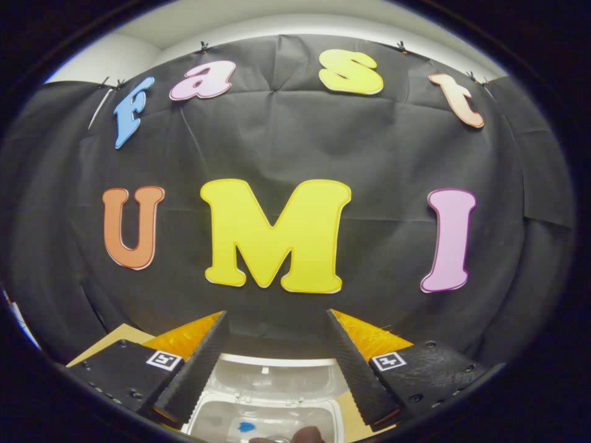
[INFO] pixel (186, 296) range from camera: 44.0 cm.
[INFO] pixel (348, 163) range from camera: 41.2 cm.
[INFO] pixel (415, 232) range from camera: 39.5 cm.
[INFO] pixel (335, 285) range from camera: 41.6 cm.
[INFO] pixel (388, 298) range from camera: 40.8 cm.
[INFO] pixel (114, 237) range from camera: 44.3 cm.
